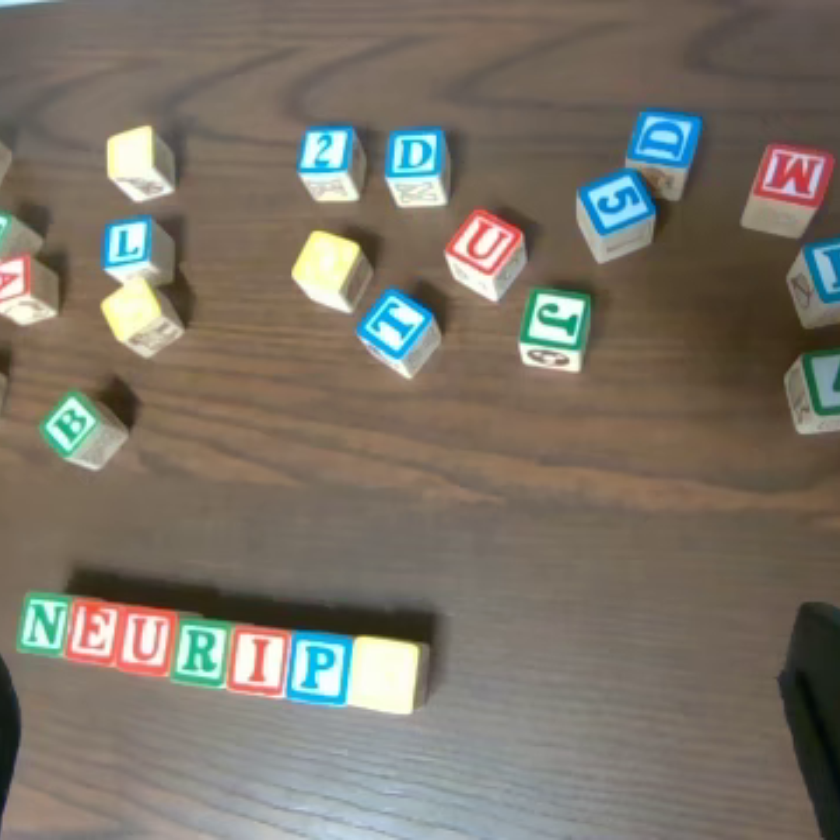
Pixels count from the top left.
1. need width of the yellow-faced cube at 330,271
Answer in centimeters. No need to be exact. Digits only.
4
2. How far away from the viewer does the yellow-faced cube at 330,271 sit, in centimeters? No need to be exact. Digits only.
40
